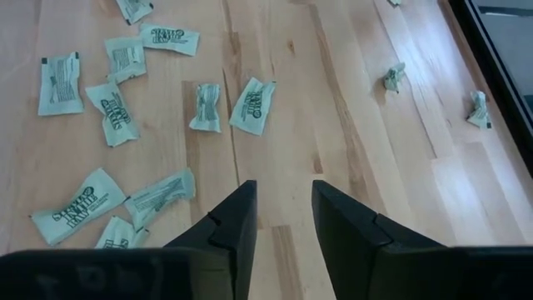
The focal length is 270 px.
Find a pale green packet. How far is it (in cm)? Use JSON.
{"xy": [98, 196], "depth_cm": 22.1}
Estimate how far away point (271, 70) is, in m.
0.301
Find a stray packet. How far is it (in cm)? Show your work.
Position in the image: (252, 107)
Opposite edges: (238, 99), (269, 109)
Apparent size = sqrt((269 - 238)^2 + (109 - 99)^2) = 33 px
True size ≈ 3.3 cm
Distance from the camera = focal length * true size / apparent size = 270 * 3.3 / 33 = 27.0 cm
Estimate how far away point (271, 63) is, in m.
0.304
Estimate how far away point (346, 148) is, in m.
0.287
